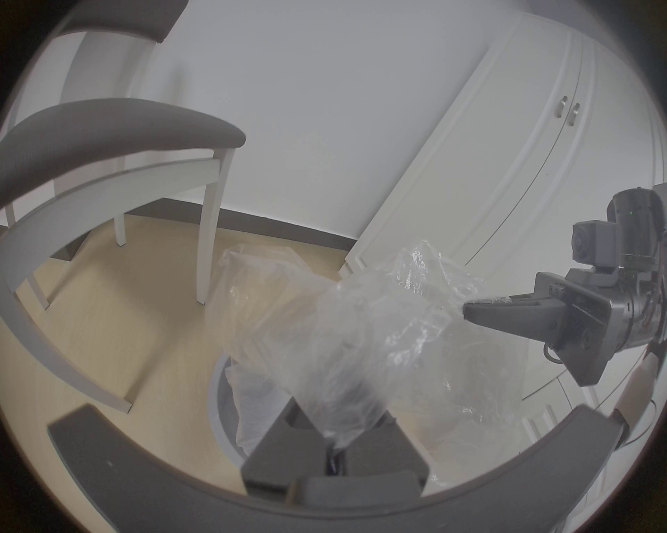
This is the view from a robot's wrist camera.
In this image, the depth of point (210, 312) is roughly 0.414 m.
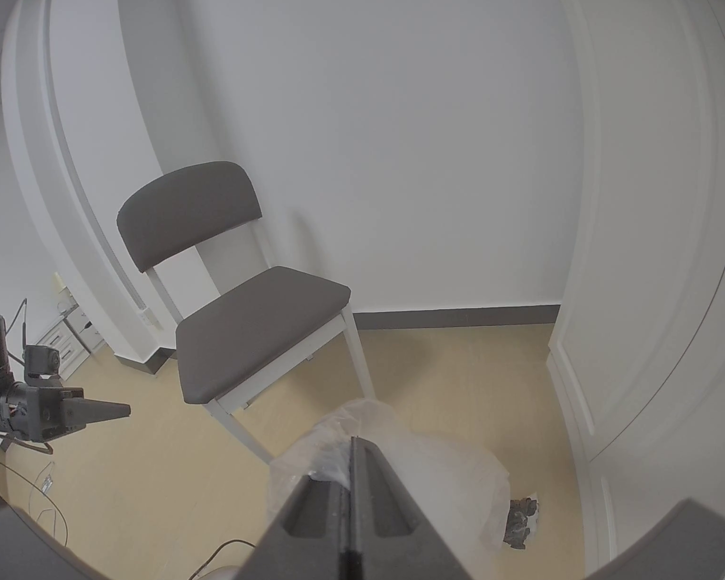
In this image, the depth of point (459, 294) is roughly 0.895 m.
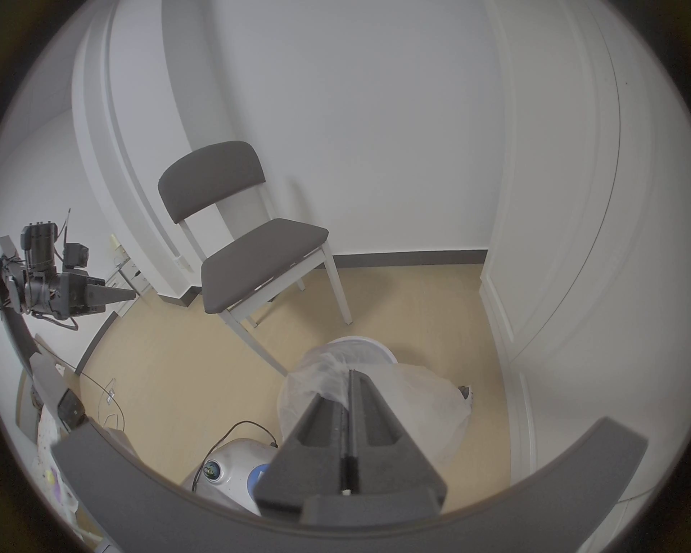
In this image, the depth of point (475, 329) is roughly 0.627 m.
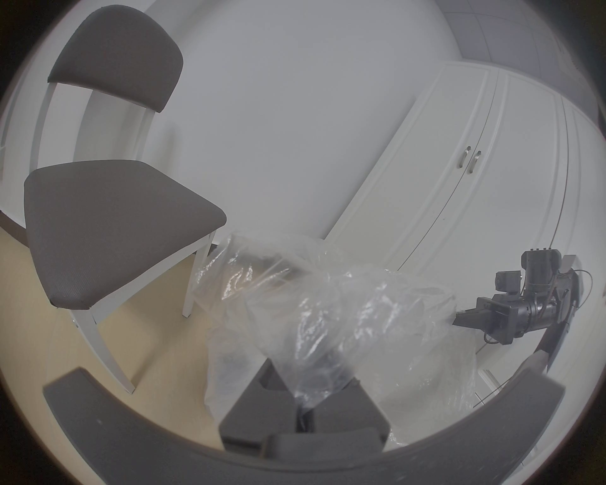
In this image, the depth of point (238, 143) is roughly 0.606 m.
